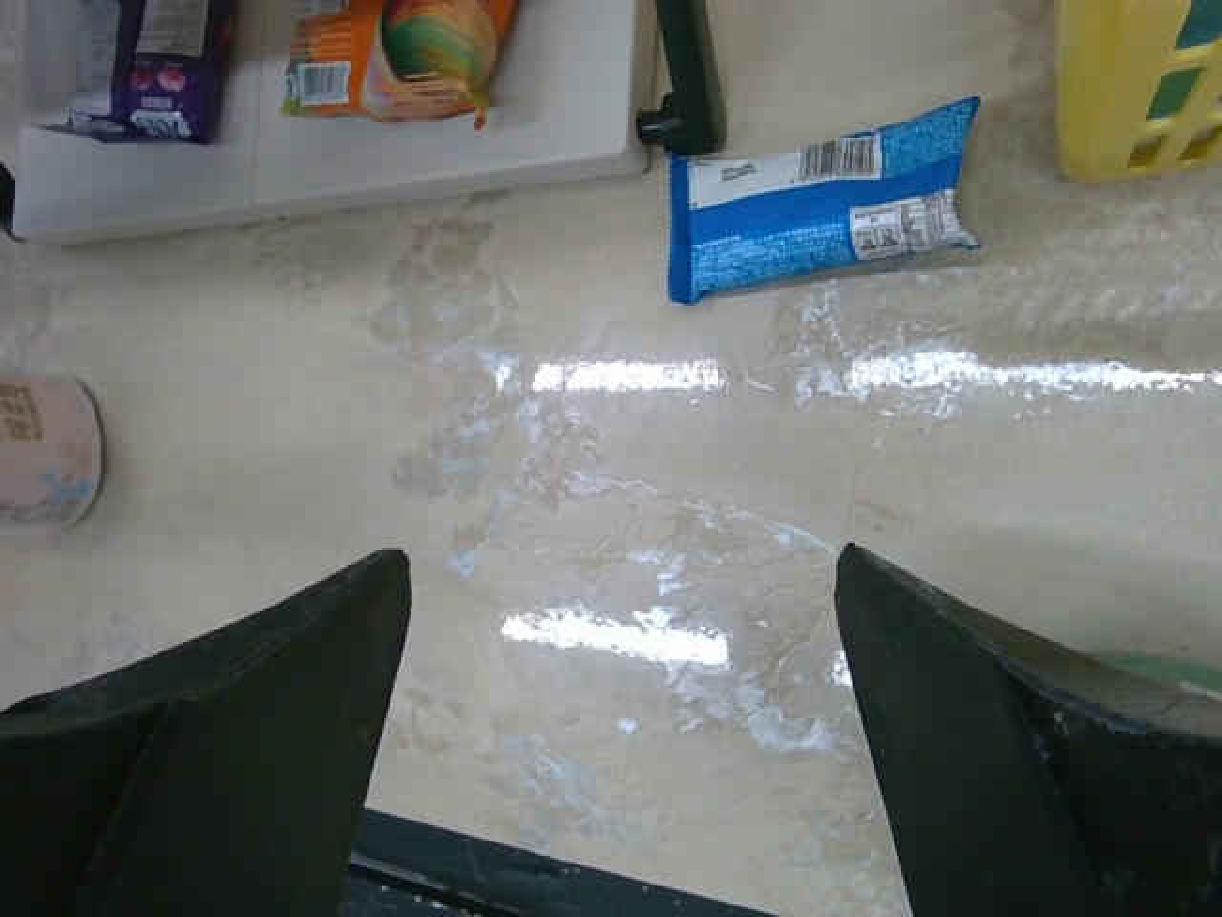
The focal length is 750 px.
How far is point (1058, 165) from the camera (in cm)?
26.2
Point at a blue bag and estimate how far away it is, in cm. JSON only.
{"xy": [867, 195], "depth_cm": 27.3}
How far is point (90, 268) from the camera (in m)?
0.51
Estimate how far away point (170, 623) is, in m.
0.48
